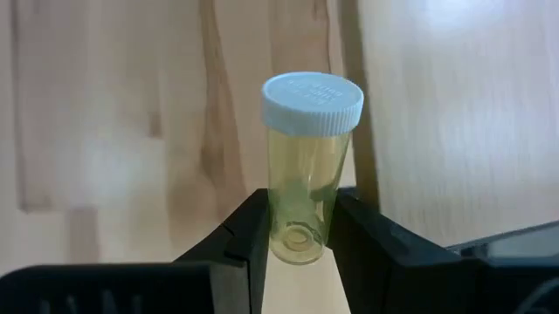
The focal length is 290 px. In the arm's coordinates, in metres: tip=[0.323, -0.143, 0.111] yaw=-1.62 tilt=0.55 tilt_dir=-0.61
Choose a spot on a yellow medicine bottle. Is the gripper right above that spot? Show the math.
Yellow medicine bottle: pixel (307, 170)
Spot straight below the gripper: (244, 192)
Gap right in the picture ≈ -0.013 m (as if seen from straight overhead; perspective puts the point's pixel right of the landing spot)
Gap up in the picture ≈ 0.011 m
Picture right, in the arm's axes = (cos(yaw), sin(yaw)) = (cos(-1.62), sin(-1.62)) = (-0.049, -0.999)
Picture up, in the arm's axes = (-sin(yaw), cos(yaw)) = (0.999, -0.049)
Move = gap right · picture right + gap up · picture up = -0.013 · (-0.049, -0.999) + 0.011 · (0.999, -0.049) = (0.012, 0.012) m
Target = tip + move = (0.323, -0.143) + (0.012, 0.012) = (0.335, -0.131) m
Distance to move = √(0.012² + 0.012²) = 0.017 m
Lined up (within 0.02 m)? 0.017 < 0.02, so yes
